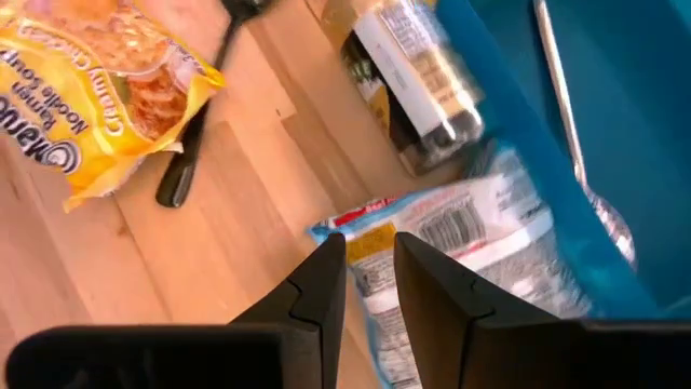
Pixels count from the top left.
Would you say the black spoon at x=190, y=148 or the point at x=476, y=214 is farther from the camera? It's the black spoon at x=190, y=148.
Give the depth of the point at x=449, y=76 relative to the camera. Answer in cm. It's roughly 17.9 cm from the lens.
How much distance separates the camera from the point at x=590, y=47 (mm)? Close to 241 mm.
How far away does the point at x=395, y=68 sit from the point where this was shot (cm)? Around 17.9 cm.
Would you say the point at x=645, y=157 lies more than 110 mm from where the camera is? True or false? true
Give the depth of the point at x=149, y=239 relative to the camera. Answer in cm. That's 22.5 cm.
